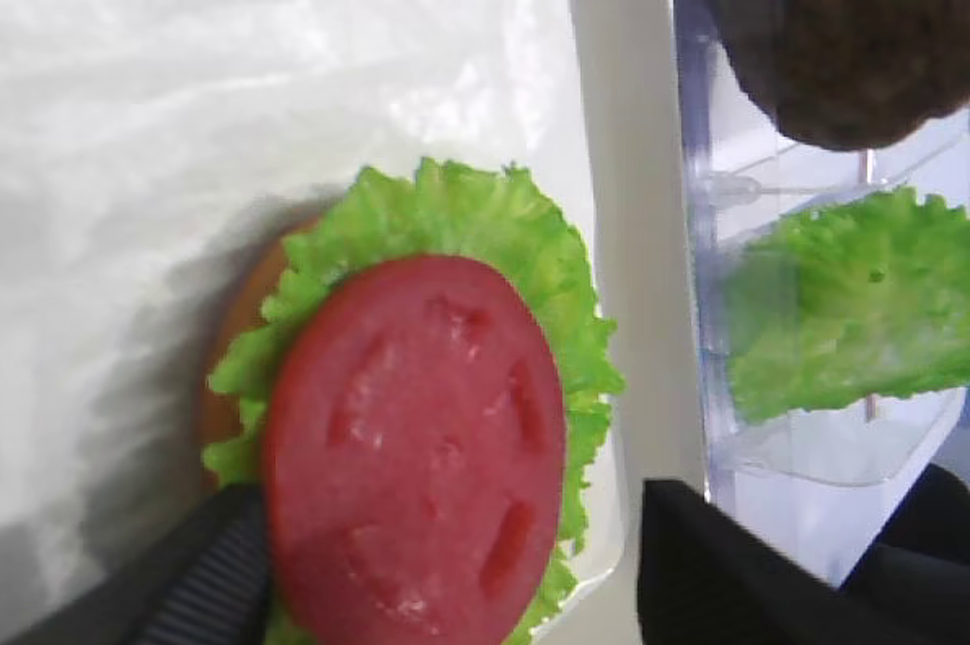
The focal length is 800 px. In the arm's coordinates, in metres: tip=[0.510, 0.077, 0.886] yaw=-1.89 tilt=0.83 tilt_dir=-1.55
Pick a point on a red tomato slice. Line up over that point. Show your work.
Red tomato slice: at (413, 463)
Spot straight below the gripper: (343, 500)
Offset right in the picture ≈ 0.017 m
Offset up in the picture ≈ 0.003 m
Picture right, in the arm's axes = (cos(yaw), sin(yaw)) = (cos(-1.89), sin(-1.89)) = (-0.314, -0.949)
Picture up, in the arm's axes = (-sin(yaw), cos(yaw)) = (0.949, -0.314)
Move = offset right × picture right + offset up × picture up = 0.017 × (-0.314, -0.949) + 0.003 × (0.949, -0.314) = (-0.002, -0.017) m
Goal = tip + move = (0.510, 0.077) + (-0.002, -0.017) = (0.508, 0.060) m
Distance to move = √((-0.002)² + (-0.017)²) = 0.017 m
Lined up to begin with (within 0.02 m)? 0.017 < 0.02, so yes
